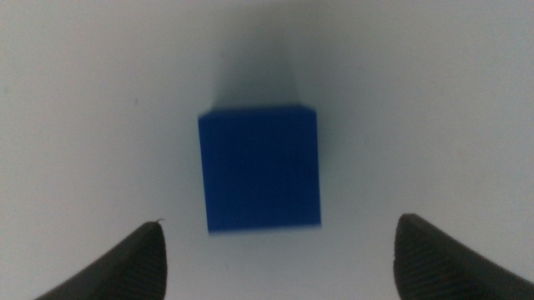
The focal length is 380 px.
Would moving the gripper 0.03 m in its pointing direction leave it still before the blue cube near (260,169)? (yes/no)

Yes.

